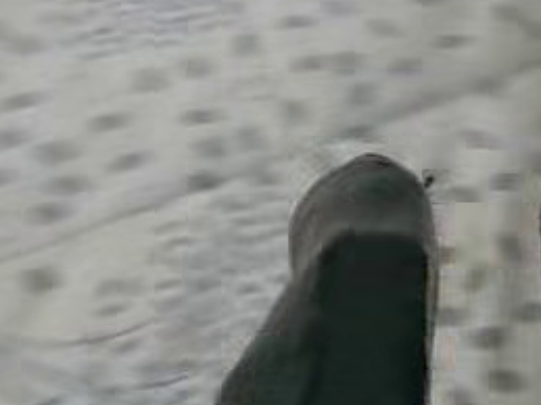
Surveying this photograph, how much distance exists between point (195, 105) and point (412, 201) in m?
0.144

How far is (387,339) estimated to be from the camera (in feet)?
0.217

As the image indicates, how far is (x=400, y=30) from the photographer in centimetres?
23.8

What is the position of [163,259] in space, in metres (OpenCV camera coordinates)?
(-0.024, 0.013, 0.204)

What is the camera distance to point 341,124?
22.1 centimetres

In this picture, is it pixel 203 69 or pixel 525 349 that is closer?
pixel 525 349

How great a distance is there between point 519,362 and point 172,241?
8.5 cm

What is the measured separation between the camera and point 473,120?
21.9 centimetres

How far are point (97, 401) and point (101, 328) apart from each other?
0.016 m

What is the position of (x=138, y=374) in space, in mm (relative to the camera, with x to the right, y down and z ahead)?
(-27, 36, 190)

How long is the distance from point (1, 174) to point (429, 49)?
0.115m

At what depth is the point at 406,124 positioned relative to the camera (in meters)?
0.220

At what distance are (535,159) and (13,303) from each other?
128 millimetres

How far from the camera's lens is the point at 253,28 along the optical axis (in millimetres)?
241

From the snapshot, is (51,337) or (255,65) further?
(255,65)

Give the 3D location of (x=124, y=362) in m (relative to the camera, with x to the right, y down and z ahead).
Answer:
(-0.030, 0.034, 0.192)

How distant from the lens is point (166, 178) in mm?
216

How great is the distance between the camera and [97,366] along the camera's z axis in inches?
7.55

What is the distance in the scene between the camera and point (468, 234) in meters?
0.201

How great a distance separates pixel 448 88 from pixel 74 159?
9.8 centimetres
